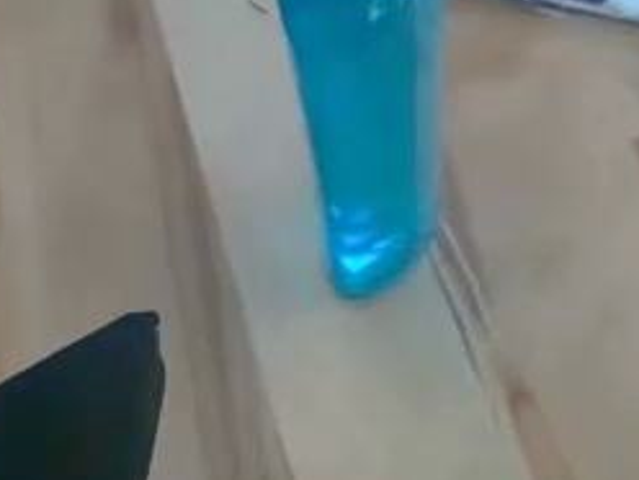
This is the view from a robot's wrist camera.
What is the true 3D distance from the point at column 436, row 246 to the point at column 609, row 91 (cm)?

5.6cm.

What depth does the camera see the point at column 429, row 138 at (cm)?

13.9cm.

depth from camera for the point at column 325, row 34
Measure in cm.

11.2cm.

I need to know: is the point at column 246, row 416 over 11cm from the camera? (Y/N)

Y.

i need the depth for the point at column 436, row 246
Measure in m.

0.166m.

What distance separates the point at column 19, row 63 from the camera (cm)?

20.9cm.

